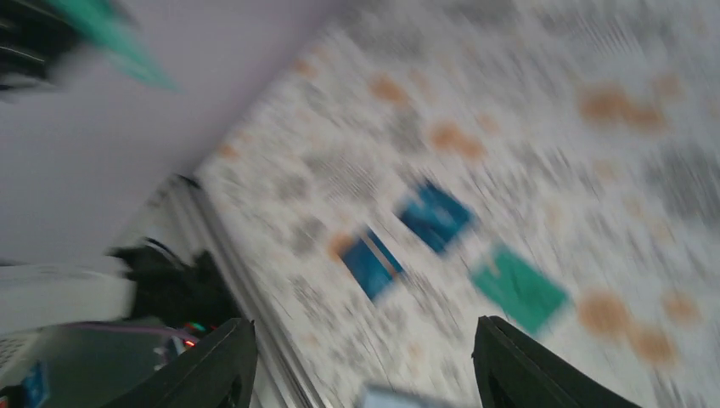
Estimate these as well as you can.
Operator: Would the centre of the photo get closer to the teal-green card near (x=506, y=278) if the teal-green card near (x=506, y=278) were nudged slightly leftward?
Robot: Yes.
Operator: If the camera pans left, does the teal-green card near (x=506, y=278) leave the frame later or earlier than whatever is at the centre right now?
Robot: Earlier.
